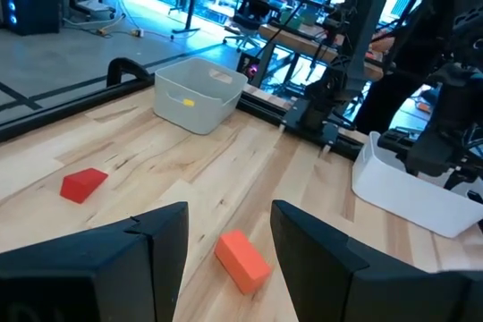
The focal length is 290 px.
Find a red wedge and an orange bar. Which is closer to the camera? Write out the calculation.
Red wedge: pixel (82, 184), depth ~ 34.9 cm
Orange bar: pixel (242, 260), depth ~ 31.0 cm
Comparison: 31.0 < 34.9
Closer to the camera: orange bar
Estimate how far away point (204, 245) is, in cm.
35.0
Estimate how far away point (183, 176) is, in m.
0.444
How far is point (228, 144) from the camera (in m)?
0.553
